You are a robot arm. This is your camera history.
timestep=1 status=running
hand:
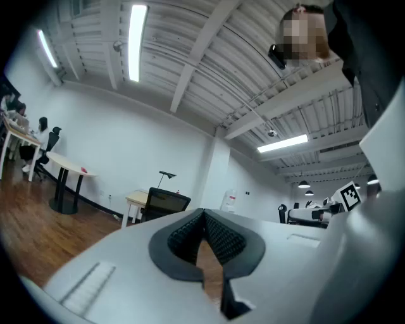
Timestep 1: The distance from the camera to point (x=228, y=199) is 2.5m.
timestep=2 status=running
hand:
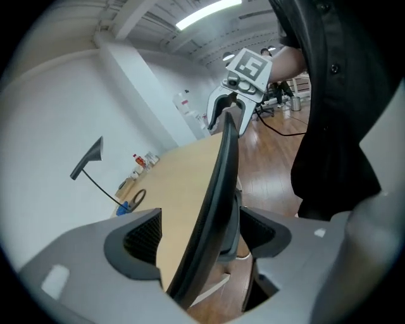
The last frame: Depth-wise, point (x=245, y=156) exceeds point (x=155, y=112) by 0.4m.
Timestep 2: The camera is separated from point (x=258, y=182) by 1.0m.
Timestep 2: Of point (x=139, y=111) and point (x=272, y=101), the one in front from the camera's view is point (x=139, y=111).
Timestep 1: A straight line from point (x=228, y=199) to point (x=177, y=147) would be 2.0m long.
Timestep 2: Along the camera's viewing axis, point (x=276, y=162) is 1.1m out.
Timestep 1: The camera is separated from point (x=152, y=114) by 2.1m.
